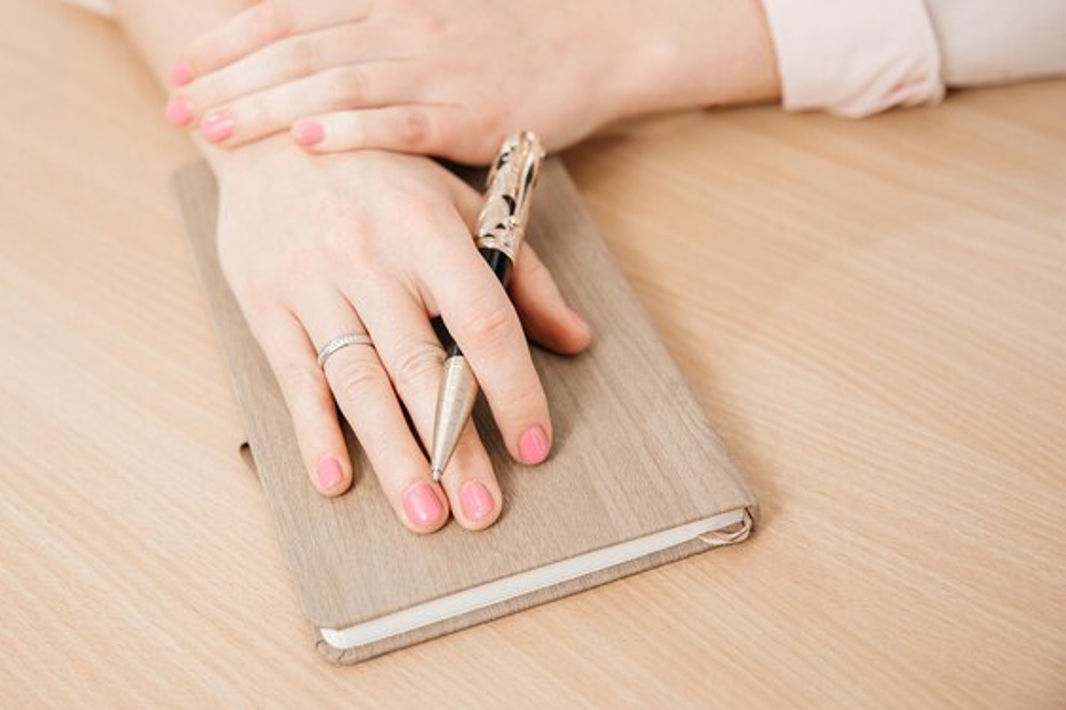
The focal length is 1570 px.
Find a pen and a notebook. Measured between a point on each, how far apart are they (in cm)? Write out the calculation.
Pen: pixel (500, 262), depth: about 50.7 cm
Notebook: pixel (550, 510), depth: about 46.3 cm
Gap across the image: about 7.6 cm
Depth gap = 50.7 - 46.3 = 4.4 cm
Total distance = sqrt(gap across the image^2 + depth gap^2) = sqrt(7.6^2 + 4.4^2) = 8.8 cm
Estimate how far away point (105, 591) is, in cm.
46.9
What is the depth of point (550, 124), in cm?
57.9
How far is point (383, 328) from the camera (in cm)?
49.6
